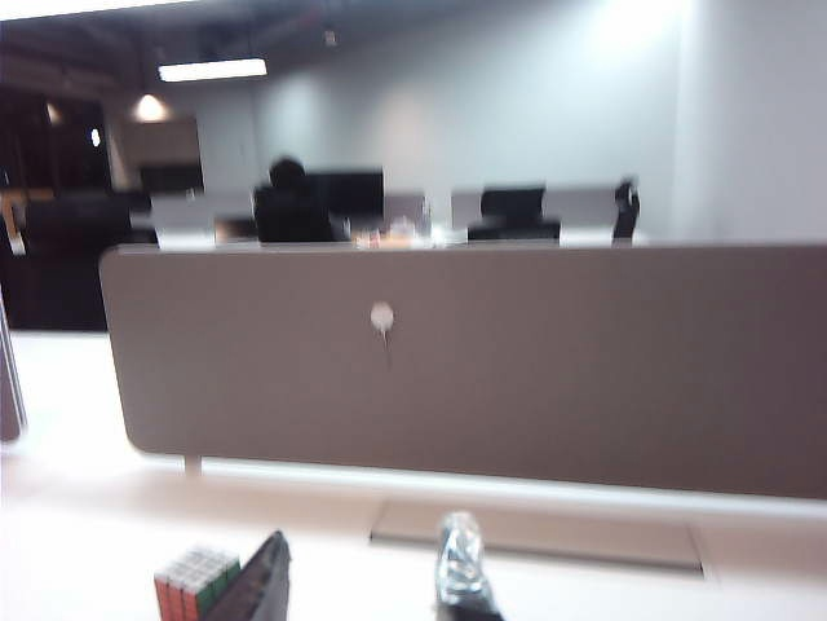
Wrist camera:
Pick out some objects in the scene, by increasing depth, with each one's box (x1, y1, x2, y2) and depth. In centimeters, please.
- rubik's cube: [154, 547, 240, 621]; 55.4 cm
- gray desk divider panel: [101, 245, 827, 499]; 69.7 cm
- black office chair: [0, 195, 156, 331]; 234.9 cm
- black computer monitor: [308, 171, 384, 220]; 340.0 cm
- gray desk divider panel: [384, 193, 426, 229]; 356.1 cm
- ceiling light: [159, 58, 267, 82]; 511.7 cm
- ceiling light: [134, 94, 169, 123]; 542.9 cm

